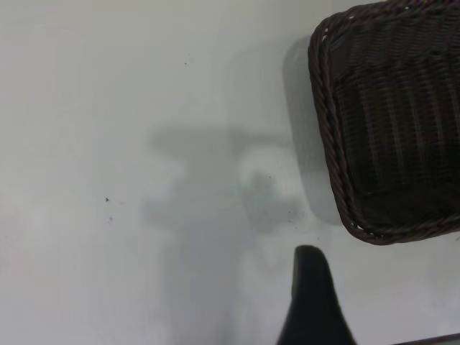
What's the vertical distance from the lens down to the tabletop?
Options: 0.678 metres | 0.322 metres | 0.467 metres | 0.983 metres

0.467 metres

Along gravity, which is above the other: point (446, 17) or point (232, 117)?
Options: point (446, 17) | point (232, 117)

point (446, 17)

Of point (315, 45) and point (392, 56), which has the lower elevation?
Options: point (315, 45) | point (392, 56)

point (392, 56)

